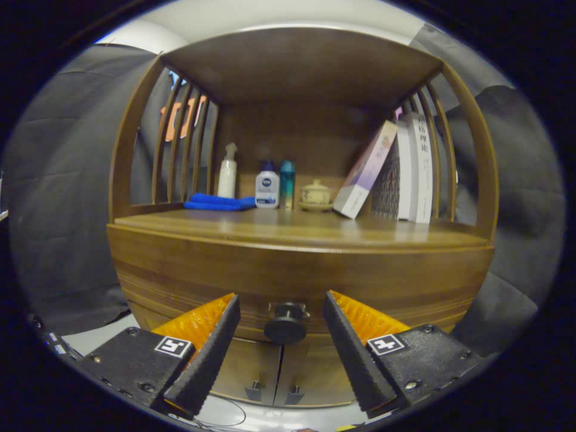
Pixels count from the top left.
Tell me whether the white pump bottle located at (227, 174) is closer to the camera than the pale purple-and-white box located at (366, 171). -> no
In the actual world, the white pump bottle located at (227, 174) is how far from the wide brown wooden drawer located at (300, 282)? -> About 15.8 inches.
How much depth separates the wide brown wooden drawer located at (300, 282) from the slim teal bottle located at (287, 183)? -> 12.6 inches more distance.
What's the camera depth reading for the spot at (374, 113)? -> That's 18.3 inches.
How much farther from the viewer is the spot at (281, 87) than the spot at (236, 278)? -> by 8.9 inches
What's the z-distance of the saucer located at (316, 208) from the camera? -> It's about 17.2 inches away.
